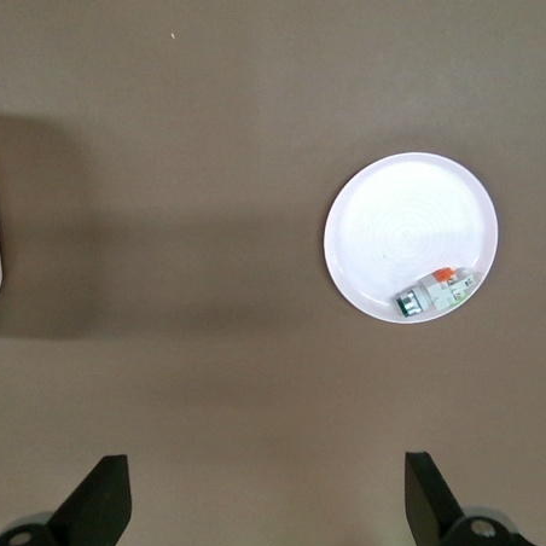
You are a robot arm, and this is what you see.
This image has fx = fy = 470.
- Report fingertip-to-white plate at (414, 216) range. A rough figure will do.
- 40 cm.
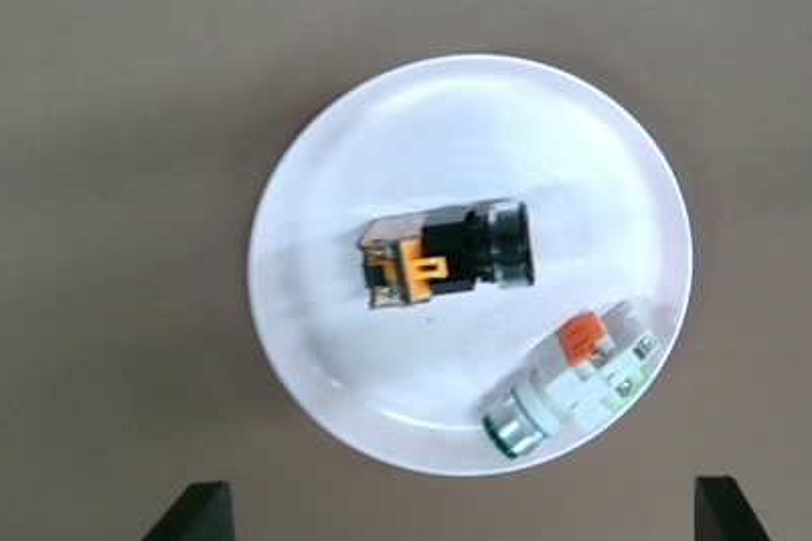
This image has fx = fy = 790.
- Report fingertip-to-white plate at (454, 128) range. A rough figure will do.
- 19 cm.
